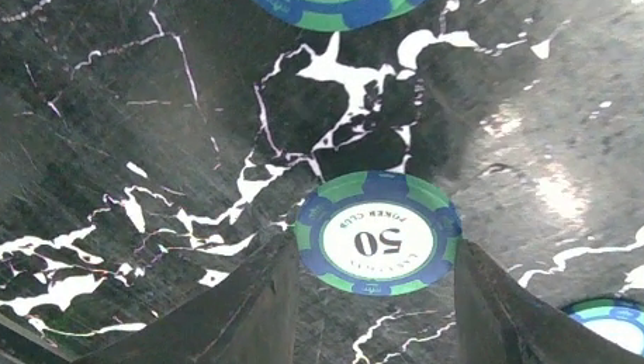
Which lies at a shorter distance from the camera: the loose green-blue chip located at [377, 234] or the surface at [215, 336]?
the surface at [215, 336]
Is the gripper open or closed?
The gripper is open, with its two fingers apart.
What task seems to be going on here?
The gripper seems to be lining up to pick up a poker chip from a dark marbled surface.
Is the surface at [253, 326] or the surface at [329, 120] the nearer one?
the surface at [253, 326]
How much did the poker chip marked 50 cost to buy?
The photo doesn't show what the chip cost, so I can't tell.
